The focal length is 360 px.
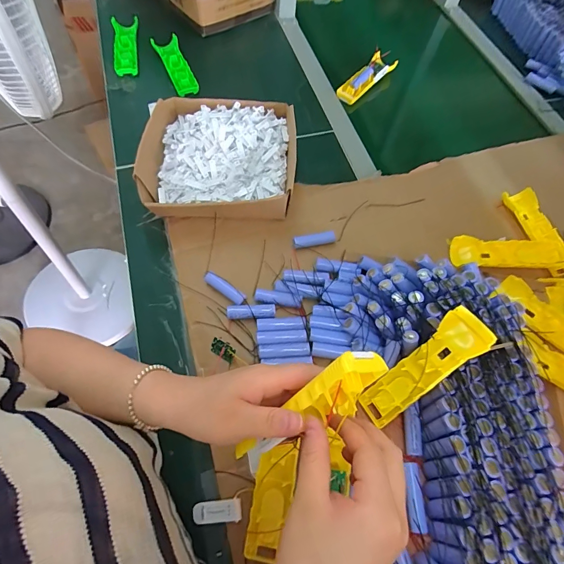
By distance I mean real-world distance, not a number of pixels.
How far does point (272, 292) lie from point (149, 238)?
0.727 ft

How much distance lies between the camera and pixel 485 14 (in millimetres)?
935

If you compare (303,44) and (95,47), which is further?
(95,47)

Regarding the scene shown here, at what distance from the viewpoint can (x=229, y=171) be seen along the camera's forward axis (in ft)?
1.879

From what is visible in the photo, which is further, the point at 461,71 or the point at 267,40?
the point at 461,71

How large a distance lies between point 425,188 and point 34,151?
1.609 metres

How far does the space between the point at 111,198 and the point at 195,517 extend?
53.30 inches

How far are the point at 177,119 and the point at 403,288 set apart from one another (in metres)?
0.463

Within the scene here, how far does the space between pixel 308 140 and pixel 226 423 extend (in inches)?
21.99

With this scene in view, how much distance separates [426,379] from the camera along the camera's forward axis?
393 millimetres

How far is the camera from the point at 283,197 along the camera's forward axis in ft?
1.702

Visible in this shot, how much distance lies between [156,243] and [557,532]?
0.587 metres

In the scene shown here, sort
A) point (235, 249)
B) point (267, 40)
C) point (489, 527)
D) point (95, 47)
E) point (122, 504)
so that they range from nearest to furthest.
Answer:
point (122, 504) → point (489, 527) → point (235, 249) → point (267, 40) → point (95, 47)

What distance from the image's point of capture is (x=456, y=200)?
0.619 metres

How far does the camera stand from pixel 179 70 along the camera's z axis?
0.711 meters

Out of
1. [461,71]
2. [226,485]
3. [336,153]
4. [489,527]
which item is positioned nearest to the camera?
[489,527]

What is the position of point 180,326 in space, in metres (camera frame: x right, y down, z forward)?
(-0.140, 0.061, 0.495)

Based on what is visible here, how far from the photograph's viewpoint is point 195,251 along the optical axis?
0.544 m

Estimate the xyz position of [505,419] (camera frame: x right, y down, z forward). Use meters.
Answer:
(0.238, 0.146, 0.380)

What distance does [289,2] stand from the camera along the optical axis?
32.20 inches

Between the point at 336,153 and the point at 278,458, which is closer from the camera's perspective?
the point at 278,458

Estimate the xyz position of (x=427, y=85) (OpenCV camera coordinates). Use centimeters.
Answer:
(49.2, -66.1, 120.5)

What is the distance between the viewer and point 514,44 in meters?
0.870
